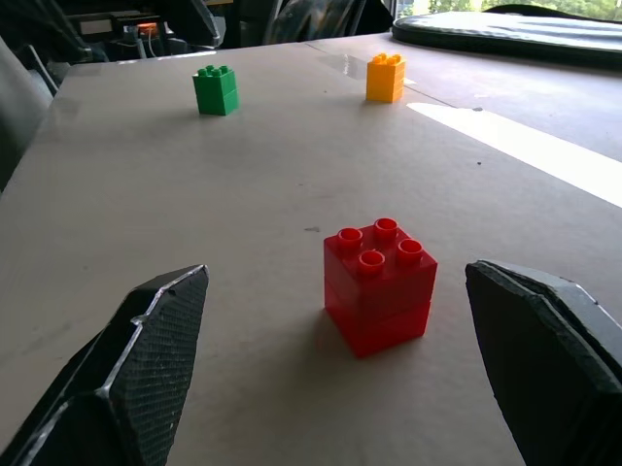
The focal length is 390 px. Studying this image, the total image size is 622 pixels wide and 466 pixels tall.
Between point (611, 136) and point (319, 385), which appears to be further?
point (611, 136)

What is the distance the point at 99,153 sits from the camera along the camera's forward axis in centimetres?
31.6

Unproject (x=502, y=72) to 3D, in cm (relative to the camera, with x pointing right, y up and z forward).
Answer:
(24.4, 19.9, 46.7)

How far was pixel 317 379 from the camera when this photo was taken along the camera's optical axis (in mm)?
137

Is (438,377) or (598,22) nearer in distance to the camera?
(438,377)

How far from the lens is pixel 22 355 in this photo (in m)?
0.152

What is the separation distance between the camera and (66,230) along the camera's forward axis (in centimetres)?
22.4

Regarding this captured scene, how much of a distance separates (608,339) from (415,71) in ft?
1.598

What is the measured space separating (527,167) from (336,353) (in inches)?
7.89

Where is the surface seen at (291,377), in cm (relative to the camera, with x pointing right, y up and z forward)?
(-0.5, -5.1, 13.8)

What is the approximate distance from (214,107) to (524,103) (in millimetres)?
299

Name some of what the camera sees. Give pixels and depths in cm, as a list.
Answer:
- red cube (379, 285): 12.6 cm
- yellow cube (386, 79): 37.5 cm

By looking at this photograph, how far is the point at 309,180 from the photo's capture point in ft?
0.847

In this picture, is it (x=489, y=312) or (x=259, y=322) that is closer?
(x=489, y=312)

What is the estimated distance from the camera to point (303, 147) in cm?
30.5

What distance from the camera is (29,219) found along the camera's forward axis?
0.773 feet

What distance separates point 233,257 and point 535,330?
0.483 ft

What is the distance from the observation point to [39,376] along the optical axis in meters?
0.144
